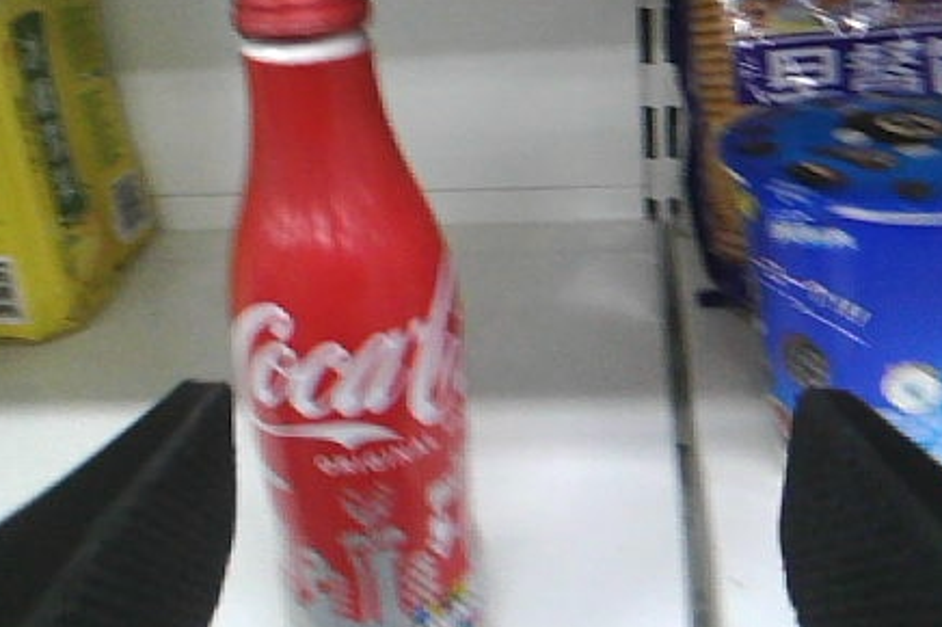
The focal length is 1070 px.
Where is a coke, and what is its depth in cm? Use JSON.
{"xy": [348, 336], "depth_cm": 22.5}
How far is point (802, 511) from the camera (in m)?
0.113
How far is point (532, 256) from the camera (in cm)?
51.9
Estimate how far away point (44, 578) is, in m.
0.077
